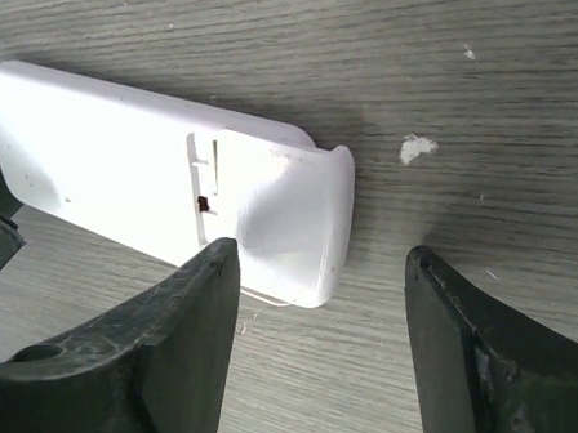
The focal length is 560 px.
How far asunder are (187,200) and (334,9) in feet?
0.231

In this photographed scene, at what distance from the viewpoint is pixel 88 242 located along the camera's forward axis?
243 mm

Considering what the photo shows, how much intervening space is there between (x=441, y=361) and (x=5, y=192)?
20.3cm

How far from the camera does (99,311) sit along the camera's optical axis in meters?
0.265

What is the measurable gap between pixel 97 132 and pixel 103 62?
0.026 m

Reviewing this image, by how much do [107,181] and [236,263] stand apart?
0.208 feet

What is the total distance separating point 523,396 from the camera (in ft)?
0.189

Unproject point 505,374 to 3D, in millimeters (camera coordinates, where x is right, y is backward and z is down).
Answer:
(26, -65, 19)

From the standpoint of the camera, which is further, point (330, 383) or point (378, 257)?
point (330, 383)

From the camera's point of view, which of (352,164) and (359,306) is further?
(359,306)

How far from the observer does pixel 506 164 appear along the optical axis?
0.408ft

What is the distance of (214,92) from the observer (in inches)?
6.47

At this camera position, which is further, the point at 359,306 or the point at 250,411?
the point at 250,411

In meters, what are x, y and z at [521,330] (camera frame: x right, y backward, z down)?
(0.037, -0.086, 0.018)

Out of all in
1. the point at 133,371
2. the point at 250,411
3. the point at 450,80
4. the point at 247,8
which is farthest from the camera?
the point at 250,411

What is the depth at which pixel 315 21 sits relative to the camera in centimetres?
13.5

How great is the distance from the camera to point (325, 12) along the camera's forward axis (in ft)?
0.435

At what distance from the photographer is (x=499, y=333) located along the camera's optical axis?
8.5 cm

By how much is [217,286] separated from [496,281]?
7.1cm

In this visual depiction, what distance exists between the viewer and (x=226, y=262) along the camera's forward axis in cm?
13.1

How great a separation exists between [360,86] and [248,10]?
0.037 meters

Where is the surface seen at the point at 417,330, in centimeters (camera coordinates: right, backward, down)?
(2.9, -12.6, 2.6)

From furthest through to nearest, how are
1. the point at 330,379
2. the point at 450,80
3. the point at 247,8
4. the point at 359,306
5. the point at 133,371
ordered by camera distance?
the point at 330,379 → the point at 359,306 → the point at 247,8 → the point at 450,80 → the point at 133,371
